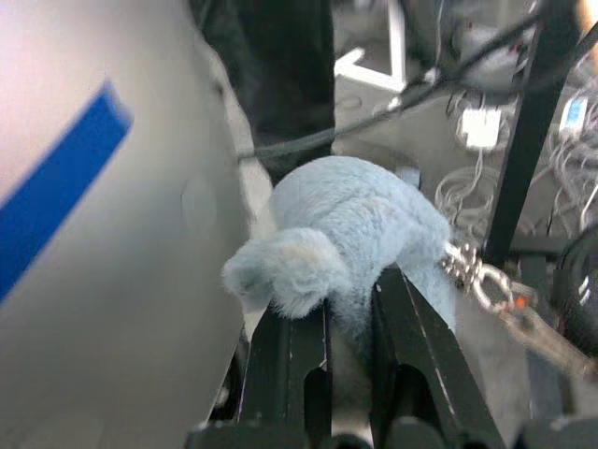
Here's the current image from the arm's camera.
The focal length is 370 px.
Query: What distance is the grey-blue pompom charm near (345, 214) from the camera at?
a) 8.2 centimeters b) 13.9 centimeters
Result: a) 8.2 centimeters
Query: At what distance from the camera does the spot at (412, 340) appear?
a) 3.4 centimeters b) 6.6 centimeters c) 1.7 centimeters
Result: b) 6.6 centimeters
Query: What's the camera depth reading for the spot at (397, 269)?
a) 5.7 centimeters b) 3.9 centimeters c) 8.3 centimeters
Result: c) 8.3 centimeters
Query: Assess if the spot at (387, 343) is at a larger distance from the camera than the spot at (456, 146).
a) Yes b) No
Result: b) No
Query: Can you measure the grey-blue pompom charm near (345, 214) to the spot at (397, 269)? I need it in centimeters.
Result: 1.7 centimeters
